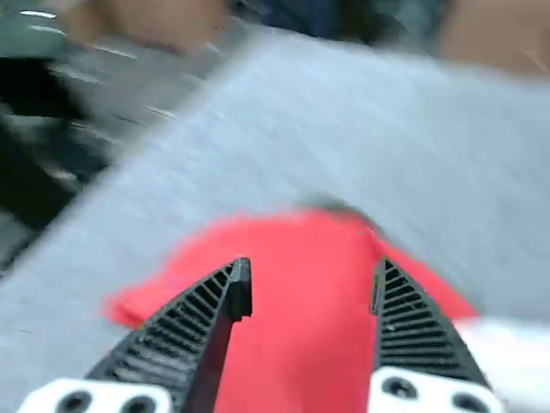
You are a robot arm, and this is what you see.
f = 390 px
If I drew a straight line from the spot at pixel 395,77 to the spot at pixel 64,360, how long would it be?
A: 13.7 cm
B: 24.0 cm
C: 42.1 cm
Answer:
C
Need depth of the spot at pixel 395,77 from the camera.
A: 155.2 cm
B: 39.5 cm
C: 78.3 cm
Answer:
B
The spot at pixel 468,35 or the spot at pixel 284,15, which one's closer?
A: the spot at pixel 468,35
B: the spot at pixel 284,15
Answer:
A
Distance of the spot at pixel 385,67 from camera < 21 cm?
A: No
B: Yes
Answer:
A
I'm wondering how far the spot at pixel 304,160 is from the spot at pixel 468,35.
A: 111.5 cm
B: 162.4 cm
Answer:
A
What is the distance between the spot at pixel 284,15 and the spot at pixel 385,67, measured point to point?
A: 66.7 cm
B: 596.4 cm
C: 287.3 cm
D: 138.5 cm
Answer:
D
